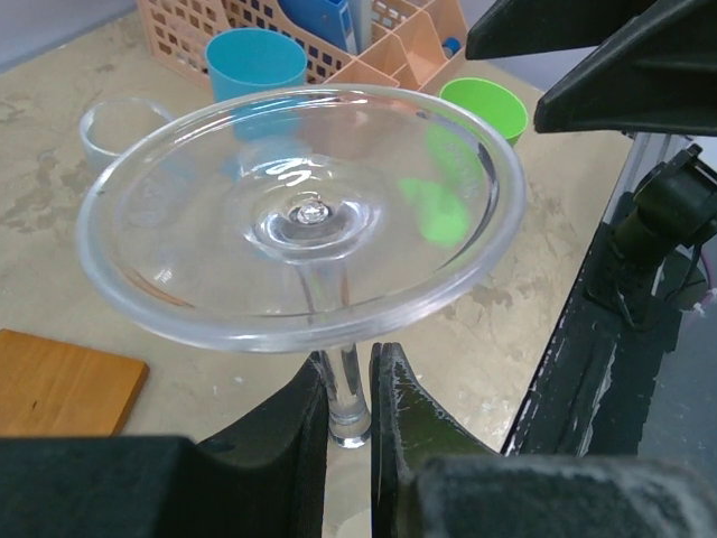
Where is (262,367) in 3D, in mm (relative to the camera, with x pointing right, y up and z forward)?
(-86, -89, 442)

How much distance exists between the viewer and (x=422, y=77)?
664mm

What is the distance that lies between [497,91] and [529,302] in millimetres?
224

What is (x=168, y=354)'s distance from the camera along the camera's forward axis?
0.44 metres

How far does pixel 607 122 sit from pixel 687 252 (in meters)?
0.52

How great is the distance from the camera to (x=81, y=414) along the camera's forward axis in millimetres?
383

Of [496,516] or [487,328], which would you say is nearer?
[496,516]

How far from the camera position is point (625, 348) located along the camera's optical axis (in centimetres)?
49.5

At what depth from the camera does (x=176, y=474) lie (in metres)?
0.04

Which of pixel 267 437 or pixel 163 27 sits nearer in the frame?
pixel 267 437

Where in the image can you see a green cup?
(483, 107)

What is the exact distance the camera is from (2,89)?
0.58 metres

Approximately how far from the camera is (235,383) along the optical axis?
430 mm

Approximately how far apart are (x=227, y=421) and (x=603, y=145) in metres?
0.63

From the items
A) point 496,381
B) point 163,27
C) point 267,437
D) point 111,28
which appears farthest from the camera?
point 111,28

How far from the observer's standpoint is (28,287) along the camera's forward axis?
454 millimetres

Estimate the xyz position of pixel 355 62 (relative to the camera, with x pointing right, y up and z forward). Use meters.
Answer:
(-0.003, 0.239, 0.559)

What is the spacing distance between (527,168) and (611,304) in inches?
8.55
